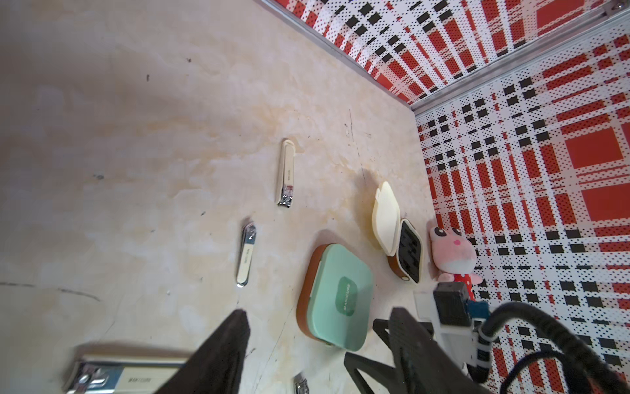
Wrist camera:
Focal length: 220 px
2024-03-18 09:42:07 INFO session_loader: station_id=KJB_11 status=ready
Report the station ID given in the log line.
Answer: The station ID is KJB_11.
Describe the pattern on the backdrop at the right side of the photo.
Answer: Red, black and white checks
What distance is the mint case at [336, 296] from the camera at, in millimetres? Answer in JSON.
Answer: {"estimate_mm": 279}
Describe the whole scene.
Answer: Several nail clippers are scattered over a beige, marble-like surface, near a mint green and brown case and an open container with a cream lid. A pink toy-like object with a face sits by a checked backdrop on the right. Dark gripper fingers and a black cable show at the lower edge.
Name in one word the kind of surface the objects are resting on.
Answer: Table
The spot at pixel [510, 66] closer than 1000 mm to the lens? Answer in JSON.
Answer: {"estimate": true}
